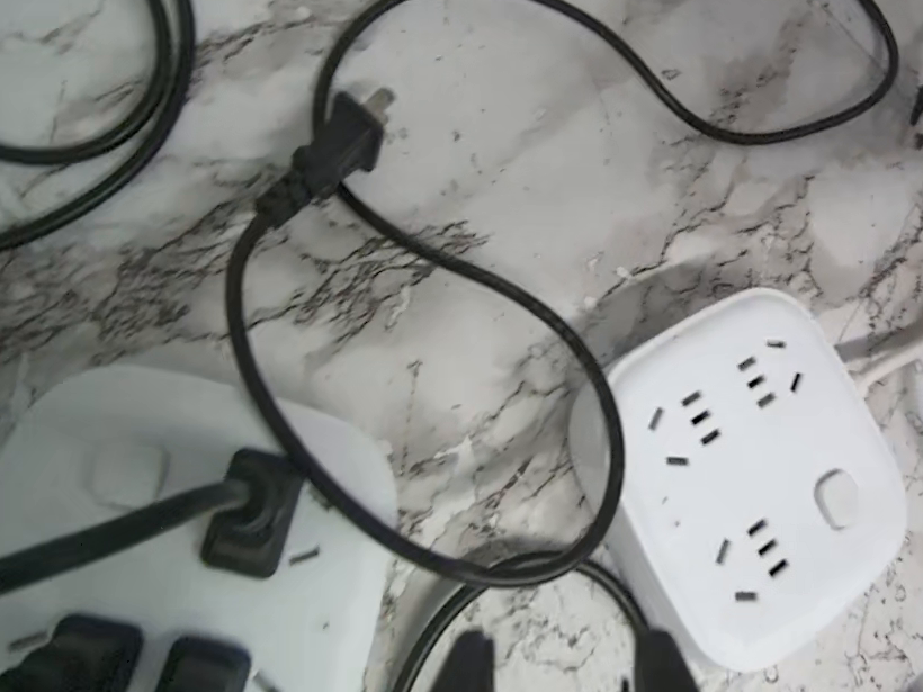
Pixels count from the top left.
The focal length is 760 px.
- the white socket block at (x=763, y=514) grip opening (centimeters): 9.8
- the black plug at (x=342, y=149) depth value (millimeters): 234
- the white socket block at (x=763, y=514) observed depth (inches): 9.2
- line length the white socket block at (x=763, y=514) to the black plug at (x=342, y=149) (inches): 6.6
